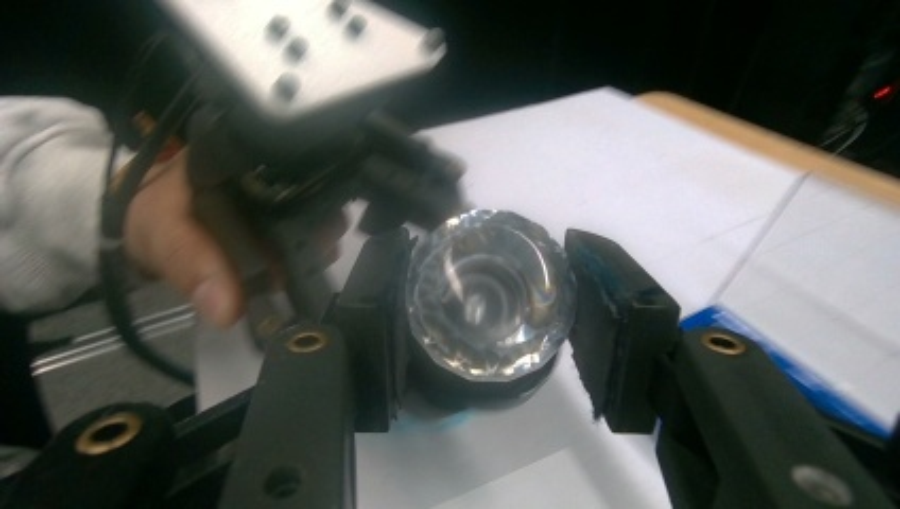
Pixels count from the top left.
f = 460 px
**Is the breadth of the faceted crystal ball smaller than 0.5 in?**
No

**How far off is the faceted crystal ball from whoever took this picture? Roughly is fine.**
It's 3 in away.

